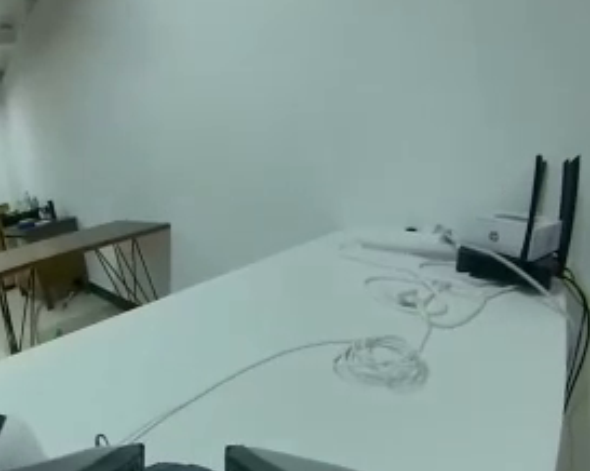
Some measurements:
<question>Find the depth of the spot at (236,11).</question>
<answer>1027 mm</answer>
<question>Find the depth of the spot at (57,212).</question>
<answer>2463 mm</answer>
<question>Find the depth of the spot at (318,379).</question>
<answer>341 mm</answer>
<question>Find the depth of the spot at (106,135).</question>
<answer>1664 mm</answer>
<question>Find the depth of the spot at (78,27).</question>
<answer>1589 mm</answer>
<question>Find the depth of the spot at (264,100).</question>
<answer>1065 mm</answer>
